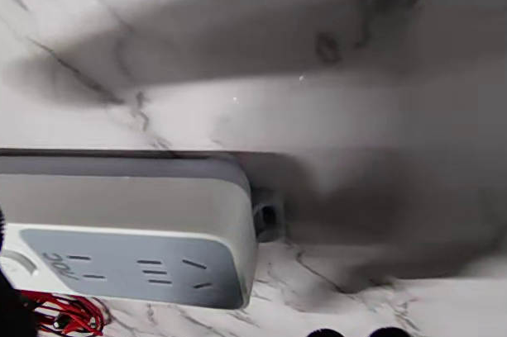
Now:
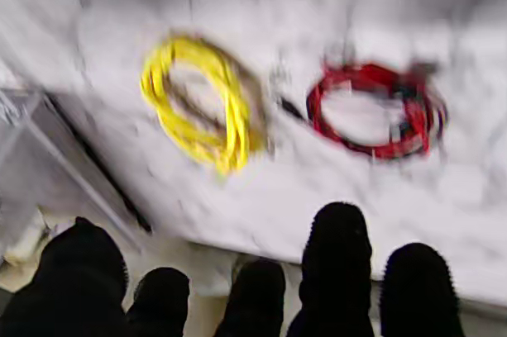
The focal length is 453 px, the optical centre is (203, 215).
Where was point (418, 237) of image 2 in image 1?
out of view
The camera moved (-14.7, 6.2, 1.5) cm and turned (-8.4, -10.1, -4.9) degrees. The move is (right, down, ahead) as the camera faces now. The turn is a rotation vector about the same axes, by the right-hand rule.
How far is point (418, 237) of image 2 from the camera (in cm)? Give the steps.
Match in image 1: out of view, so can't triangulate
Estimated depth ≈ 37.0 cm
